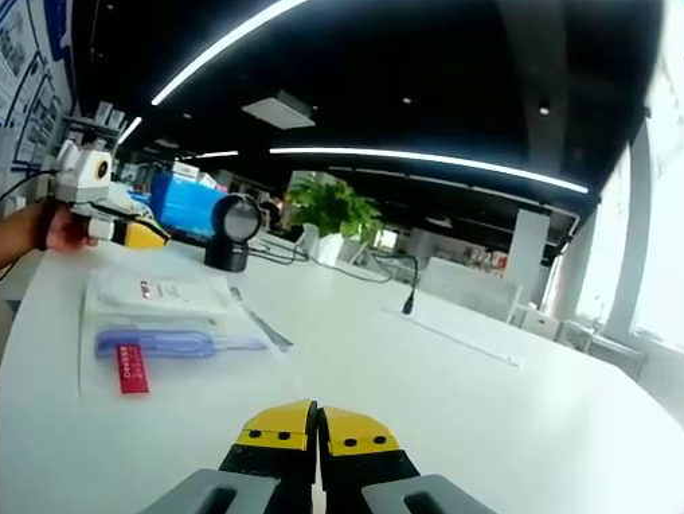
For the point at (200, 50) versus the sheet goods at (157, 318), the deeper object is the point at (200, 50).
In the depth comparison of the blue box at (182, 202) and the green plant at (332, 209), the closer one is the blue box.
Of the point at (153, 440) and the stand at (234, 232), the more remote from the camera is the stand at (234, 232).
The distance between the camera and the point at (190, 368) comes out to 16.2 centimetres.
